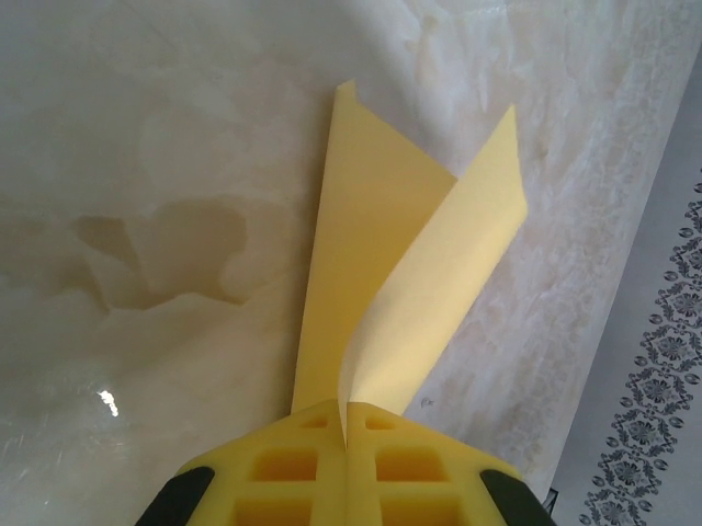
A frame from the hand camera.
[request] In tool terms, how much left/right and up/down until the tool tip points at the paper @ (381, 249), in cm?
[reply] right by 0.9 cm, up by 2.5 cm
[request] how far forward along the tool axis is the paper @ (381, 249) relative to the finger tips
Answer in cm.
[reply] 3.8 cm
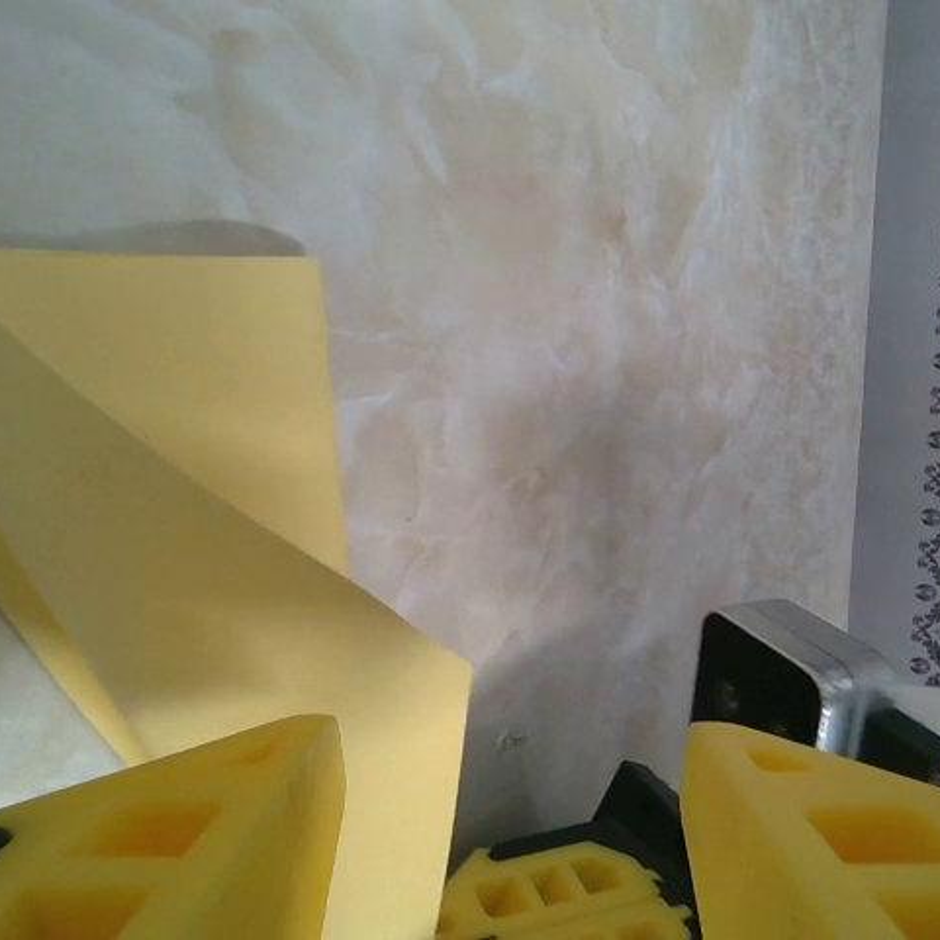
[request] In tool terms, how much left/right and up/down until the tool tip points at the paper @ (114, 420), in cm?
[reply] left by 5.3 cm, up by 3.5 cm
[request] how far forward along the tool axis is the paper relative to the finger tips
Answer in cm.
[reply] 2.4 cm
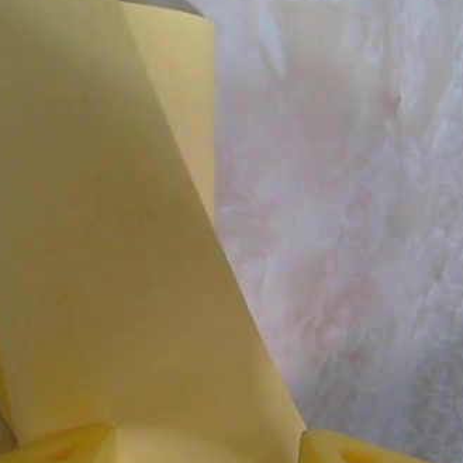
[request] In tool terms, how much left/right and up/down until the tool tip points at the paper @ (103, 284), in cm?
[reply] left by 1.9 cm, up by 2.4 cm
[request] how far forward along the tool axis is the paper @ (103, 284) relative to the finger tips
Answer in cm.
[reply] 1.6 cm
